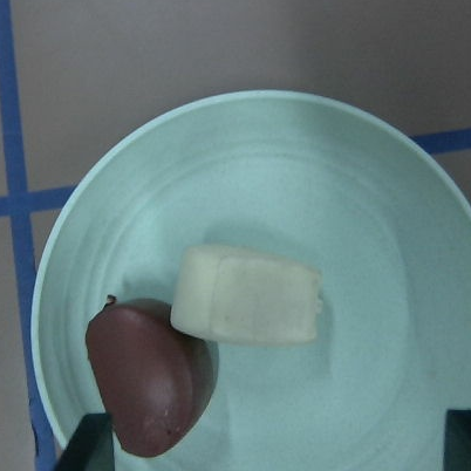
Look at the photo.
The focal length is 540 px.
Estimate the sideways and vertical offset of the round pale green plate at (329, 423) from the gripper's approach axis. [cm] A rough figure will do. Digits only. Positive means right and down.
(3, 4)

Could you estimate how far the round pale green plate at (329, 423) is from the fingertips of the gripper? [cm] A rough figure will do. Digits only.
9

